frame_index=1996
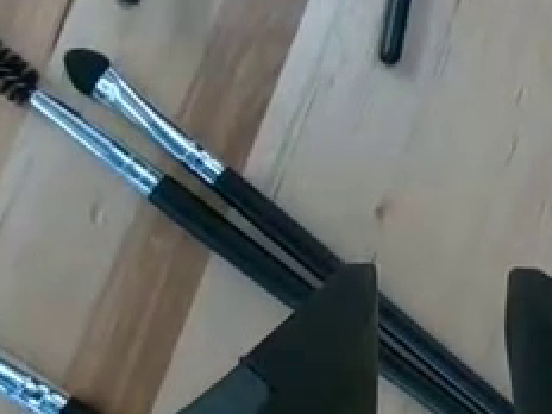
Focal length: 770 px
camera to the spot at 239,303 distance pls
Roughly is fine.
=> 162 millimeters.
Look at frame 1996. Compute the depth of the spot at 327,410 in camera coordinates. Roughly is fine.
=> 66 millimeters.
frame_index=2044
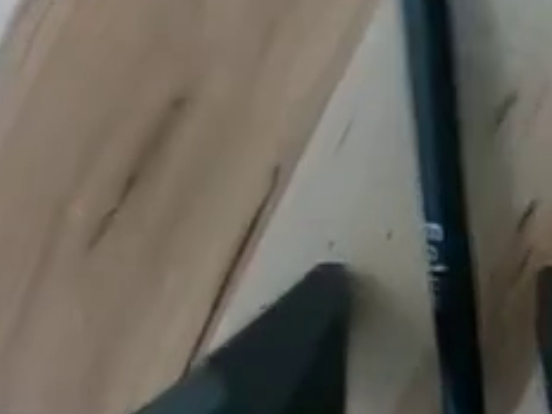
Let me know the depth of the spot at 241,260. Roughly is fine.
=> 100 millimeters.
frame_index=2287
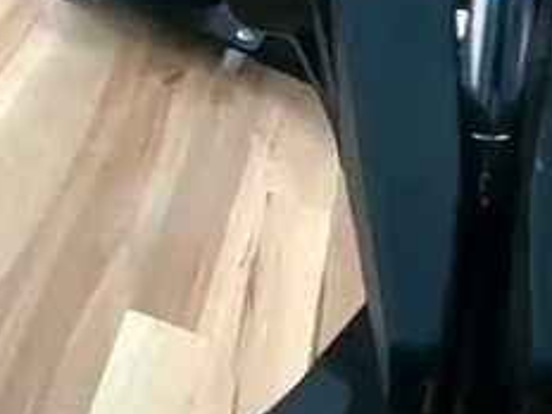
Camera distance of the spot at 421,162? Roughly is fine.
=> 68 millimeters.
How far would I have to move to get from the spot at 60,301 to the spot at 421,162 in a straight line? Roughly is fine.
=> 302 millimeters.
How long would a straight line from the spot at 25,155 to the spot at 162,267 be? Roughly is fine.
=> 85 millimeters.
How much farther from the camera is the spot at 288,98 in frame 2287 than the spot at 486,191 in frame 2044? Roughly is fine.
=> 392 millimeters.
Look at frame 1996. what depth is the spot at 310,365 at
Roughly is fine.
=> 74 millimeters.
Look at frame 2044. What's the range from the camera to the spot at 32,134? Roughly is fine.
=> 100 millimeters.
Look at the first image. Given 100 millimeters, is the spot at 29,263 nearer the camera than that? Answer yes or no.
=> No.
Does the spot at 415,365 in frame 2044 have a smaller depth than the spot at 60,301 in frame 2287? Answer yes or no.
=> Yes.
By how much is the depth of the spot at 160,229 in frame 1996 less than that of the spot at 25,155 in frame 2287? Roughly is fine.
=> 225 millimeters.
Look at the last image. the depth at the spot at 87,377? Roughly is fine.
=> 333 millimeters.
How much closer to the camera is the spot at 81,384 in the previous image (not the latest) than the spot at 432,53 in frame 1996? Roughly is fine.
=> 63 millimeters.
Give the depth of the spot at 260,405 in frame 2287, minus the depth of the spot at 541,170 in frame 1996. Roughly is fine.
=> 187 millimeters.
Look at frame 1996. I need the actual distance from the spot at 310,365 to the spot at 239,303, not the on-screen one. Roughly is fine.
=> 89 millimeters.
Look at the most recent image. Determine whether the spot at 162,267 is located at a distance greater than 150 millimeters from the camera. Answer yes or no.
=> Yes.
